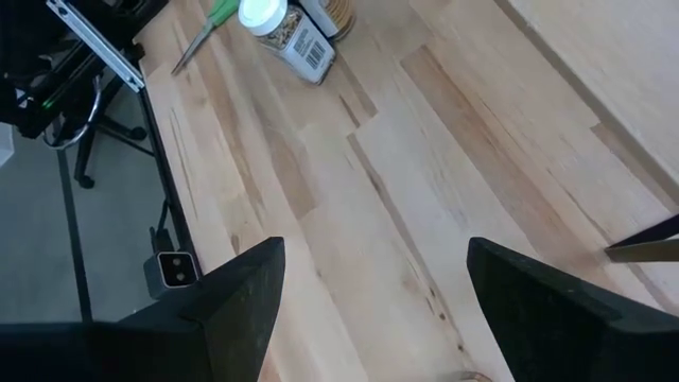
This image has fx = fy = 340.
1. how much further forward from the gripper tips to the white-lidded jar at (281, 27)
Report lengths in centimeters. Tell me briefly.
Estimated 24.1 cm.
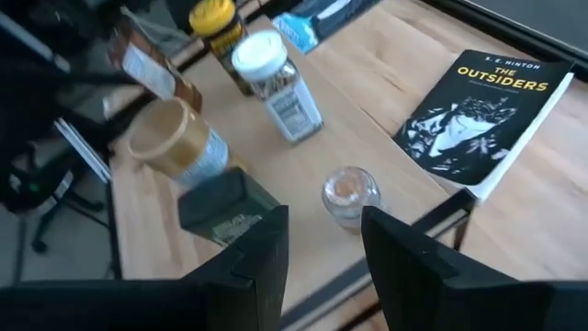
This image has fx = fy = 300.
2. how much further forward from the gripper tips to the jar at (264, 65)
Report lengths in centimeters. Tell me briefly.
Estimated 15.0 cm.
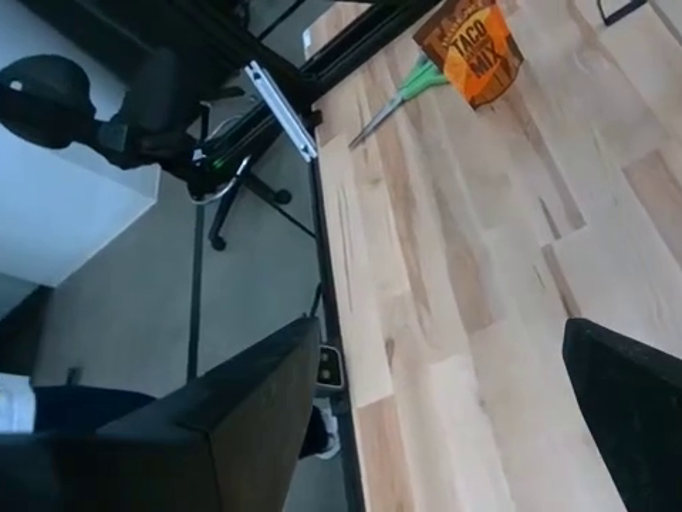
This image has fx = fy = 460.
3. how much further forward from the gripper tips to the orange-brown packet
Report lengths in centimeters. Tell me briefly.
Estimated 37.6 cm.
